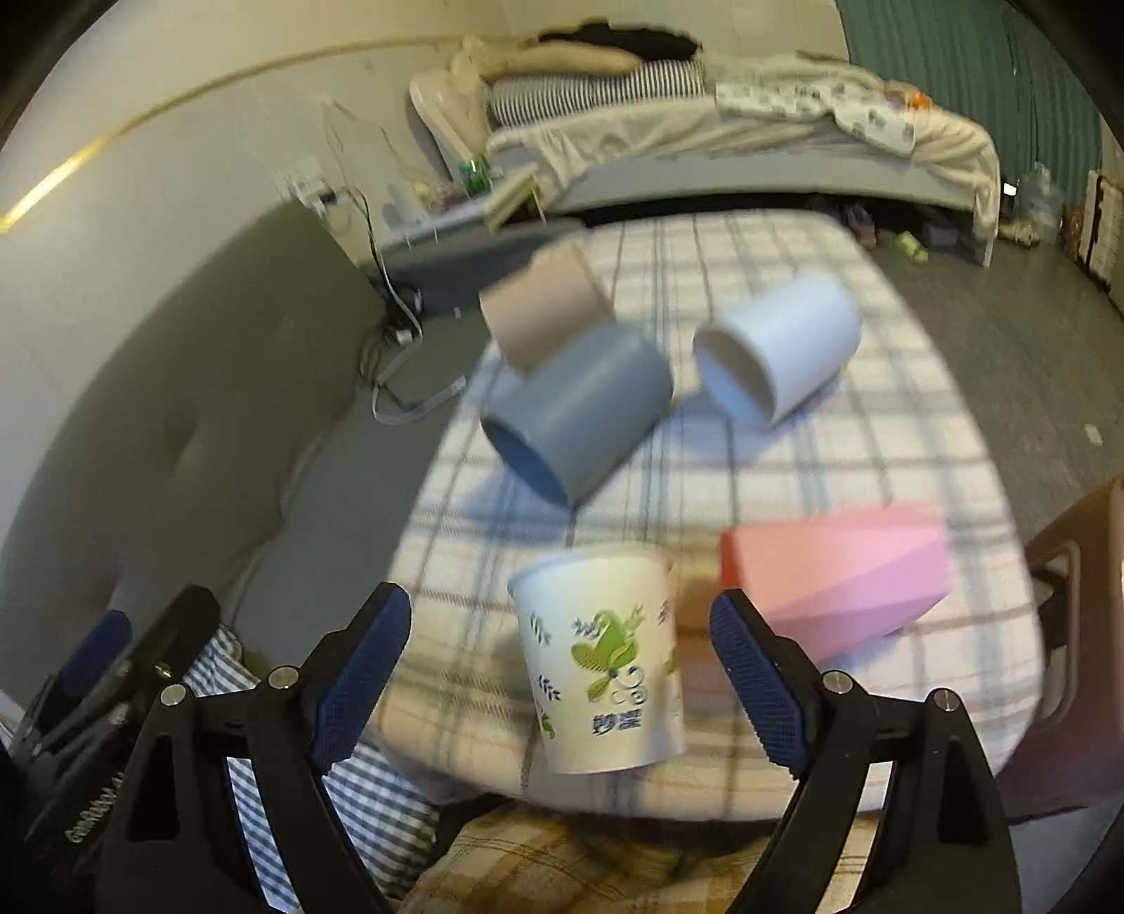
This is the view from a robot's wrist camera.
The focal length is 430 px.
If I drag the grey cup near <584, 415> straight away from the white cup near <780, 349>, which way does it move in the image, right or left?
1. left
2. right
1

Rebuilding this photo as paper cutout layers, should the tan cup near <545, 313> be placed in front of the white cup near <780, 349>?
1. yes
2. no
2

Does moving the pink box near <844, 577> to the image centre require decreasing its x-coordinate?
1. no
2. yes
2

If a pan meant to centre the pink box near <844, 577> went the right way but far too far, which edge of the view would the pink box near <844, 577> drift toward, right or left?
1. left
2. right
1

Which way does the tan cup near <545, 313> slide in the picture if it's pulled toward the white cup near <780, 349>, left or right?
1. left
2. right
2

